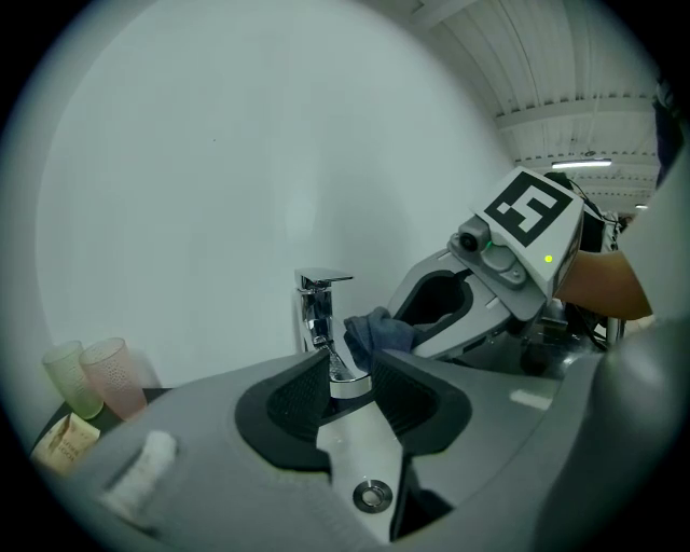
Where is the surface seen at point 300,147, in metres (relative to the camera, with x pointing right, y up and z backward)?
(-0.080, 0.219, -0.234)

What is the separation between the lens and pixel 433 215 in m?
0.423

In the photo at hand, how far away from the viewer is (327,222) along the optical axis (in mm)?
272

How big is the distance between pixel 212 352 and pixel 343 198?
0.337 m

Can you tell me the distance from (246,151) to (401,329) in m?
0.314

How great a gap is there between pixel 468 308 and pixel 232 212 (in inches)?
11.70

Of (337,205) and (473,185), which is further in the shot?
(473,185)

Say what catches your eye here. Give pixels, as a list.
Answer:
- spout [348,377]

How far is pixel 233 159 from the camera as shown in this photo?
18.5 cm

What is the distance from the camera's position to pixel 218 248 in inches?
7.61

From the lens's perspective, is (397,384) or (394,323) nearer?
(397,384)

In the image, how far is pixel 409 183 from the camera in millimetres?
365

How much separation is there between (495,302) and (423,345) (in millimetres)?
65

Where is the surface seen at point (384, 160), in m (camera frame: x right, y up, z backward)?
(0.087, 0.261, -0.323)

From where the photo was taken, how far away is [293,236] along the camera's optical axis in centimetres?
24.7

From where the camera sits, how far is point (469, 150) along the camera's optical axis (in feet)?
1.912

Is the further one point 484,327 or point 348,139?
point 348,139

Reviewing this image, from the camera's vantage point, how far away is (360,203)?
301 mm
